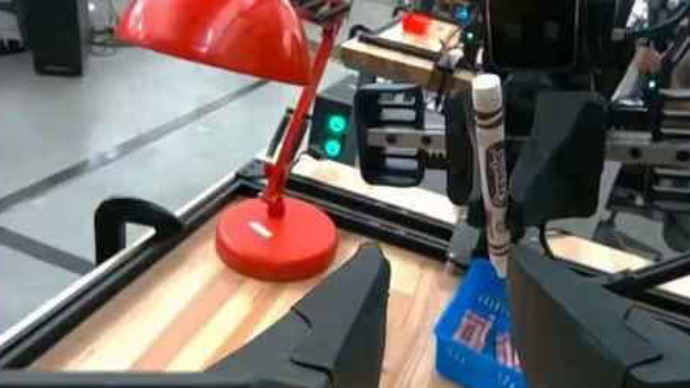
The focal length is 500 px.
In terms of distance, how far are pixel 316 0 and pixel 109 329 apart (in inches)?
14.85

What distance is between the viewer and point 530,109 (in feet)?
0.774

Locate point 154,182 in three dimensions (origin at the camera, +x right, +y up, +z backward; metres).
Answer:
(-0.838, 0.053, -2.353)

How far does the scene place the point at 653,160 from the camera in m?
0.219

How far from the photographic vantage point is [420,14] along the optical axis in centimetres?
216.7

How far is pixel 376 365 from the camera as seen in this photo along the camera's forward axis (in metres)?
0.088

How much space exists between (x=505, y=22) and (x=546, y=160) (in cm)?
8.5

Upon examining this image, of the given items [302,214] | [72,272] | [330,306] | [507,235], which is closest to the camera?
[330,306]

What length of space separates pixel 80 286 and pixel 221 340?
0.478ft

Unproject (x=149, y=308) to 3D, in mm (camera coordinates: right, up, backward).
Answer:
(-189, -112, -521)

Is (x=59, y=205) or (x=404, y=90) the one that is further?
(x=59, y=205)

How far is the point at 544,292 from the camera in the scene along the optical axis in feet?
0.252

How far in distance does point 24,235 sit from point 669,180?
83.92 inches

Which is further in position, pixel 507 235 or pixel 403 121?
pixel 403 121

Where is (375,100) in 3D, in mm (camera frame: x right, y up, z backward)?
(18, 53, -284)

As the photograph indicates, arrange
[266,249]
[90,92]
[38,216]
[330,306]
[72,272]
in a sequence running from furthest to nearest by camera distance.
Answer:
[90,92] > [38,216] > [72,272] > [266,249] > [330,306]

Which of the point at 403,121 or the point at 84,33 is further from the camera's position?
the point at 84,33

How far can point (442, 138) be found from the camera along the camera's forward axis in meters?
0.264

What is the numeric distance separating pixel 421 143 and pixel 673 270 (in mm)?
472

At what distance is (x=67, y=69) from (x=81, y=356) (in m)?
3.316

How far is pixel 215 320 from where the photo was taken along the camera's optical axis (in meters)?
0.521

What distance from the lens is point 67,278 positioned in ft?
5.764

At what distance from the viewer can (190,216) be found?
2.091 ft
